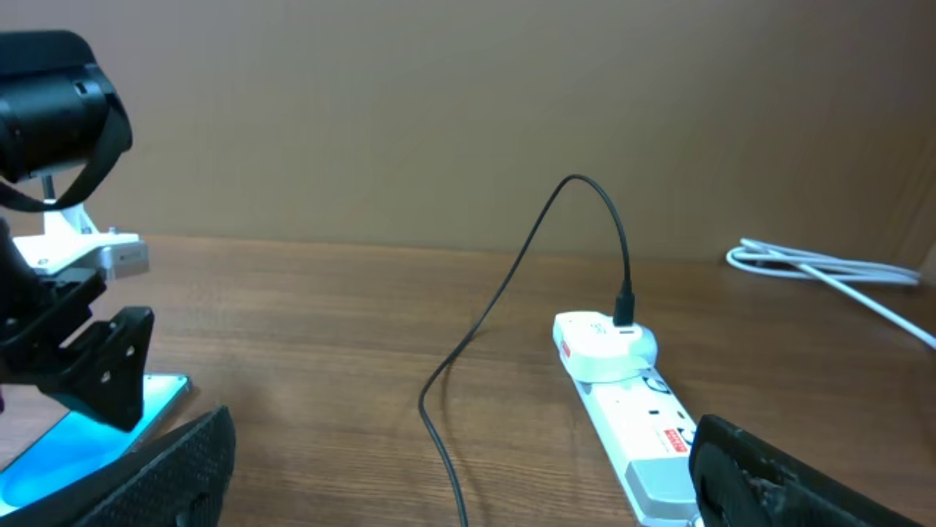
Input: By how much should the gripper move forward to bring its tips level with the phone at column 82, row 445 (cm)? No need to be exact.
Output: 17 cm.
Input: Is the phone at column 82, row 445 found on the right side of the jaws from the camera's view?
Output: No.
